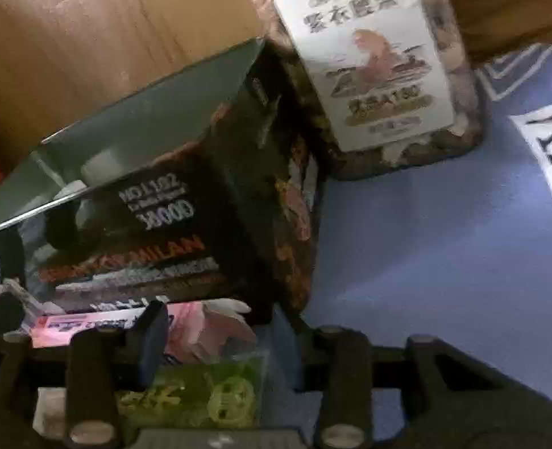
the spot at (x=435, y=356) camera depth ... 8.3 cm
Euclidean distance the pink pack at pixel (x=195, y=326) to the nut jar at pixel (x=365, y=33) ... 14.0 cm
the green packet at pixel (x=206, y=395) distance from the spot at (x=436, y=151) ... 15.2 cm
viewer distance to the nut jar at pixel (x=365, y=33) ... 16.9 cm
